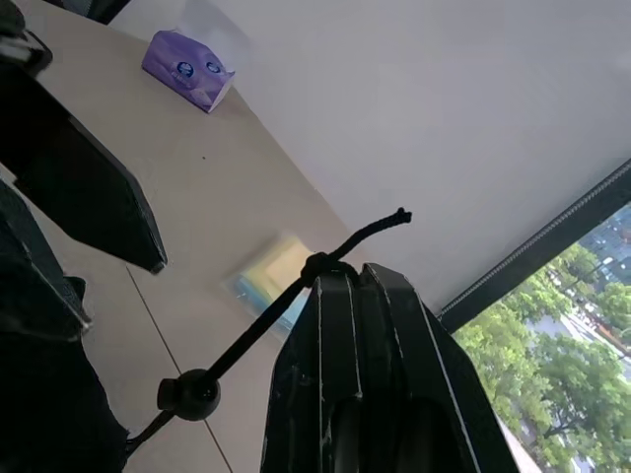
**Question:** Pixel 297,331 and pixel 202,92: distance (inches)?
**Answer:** 23.8 in

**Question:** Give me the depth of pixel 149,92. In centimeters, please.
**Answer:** 56.9 cm

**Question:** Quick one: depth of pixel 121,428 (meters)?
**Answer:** 0.226 m

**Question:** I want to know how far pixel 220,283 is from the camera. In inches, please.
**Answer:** 14.9 in

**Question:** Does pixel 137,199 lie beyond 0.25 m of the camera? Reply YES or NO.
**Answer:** NO

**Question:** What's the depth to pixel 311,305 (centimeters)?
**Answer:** 7.7 cm

